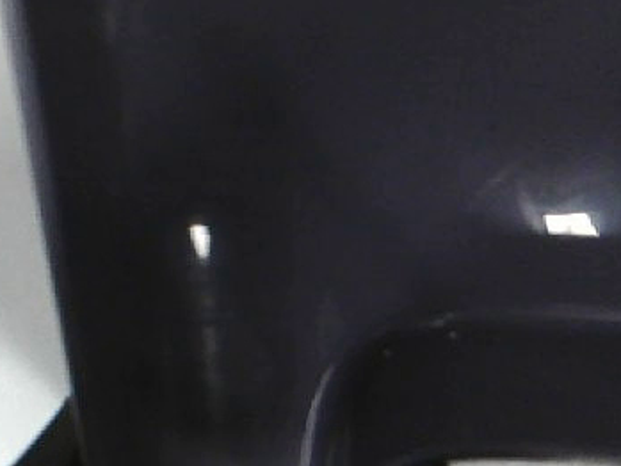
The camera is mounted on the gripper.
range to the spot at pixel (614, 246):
12.8 centimetres
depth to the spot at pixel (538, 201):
12.6 centimetres
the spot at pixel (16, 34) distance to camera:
11.2 centimetres
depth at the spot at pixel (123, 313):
12.8 centimetres
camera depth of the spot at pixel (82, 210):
12.3 centimetres
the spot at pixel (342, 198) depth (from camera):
12.4 centimetres
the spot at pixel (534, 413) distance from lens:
13.9 centimetres
